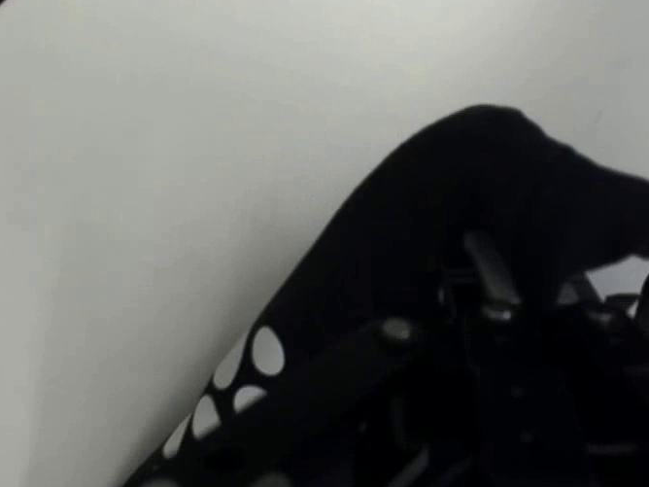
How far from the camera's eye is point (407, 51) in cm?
37.4

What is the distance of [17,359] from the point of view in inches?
16.75

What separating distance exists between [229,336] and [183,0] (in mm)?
187

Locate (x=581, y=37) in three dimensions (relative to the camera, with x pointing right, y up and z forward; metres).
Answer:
(0.136, 0.109, 0.363)

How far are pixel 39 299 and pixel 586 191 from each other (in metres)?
0.337

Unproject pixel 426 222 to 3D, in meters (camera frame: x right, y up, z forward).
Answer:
(0.028, 0.006, 0.191)

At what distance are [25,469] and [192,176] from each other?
20.0 centimetres

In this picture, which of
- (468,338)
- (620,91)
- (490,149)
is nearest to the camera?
(468,338)

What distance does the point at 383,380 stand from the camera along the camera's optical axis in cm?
10.8

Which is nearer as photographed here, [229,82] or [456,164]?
[456,164]

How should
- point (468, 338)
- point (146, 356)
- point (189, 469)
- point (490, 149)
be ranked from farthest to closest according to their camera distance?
point (146, 356)
point (490, 149)
point (468, 338)
point (189, 469)

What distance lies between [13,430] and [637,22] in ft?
1.367

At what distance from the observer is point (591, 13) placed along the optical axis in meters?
0.361

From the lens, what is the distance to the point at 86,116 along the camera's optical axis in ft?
1.309

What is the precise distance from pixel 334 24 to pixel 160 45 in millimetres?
95

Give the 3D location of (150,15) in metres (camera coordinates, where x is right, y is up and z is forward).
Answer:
(-0.094, 0.124, 0.387)

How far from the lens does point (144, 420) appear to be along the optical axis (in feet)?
1.393

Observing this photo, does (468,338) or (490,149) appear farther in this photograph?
(490,149)

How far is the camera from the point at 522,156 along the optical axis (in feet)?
0.590

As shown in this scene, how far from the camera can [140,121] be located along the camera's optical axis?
396 mm

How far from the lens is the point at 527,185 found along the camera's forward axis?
0.581ft

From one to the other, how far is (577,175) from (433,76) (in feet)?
0.702

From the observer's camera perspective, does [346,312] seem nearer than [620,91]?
Yes
